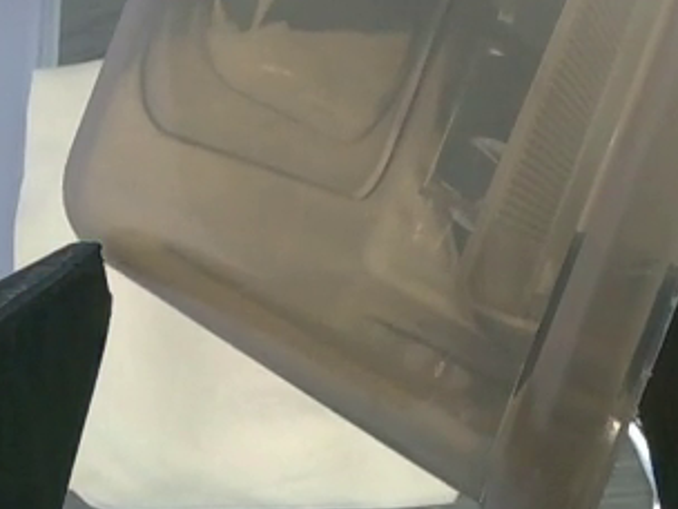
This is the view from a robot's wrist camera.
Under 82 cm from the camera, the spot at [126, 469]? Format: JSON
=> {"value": true}
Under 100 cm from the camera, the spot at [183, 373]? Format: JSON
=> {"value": true}
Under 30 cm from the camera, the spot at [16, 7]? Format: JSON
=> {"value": false}
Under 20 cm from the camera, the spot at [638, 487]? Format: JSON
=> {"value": false}
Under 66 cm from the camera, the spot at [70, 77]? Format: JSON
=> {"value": true}
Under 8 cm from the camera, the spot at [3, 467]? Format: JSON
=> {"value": false}
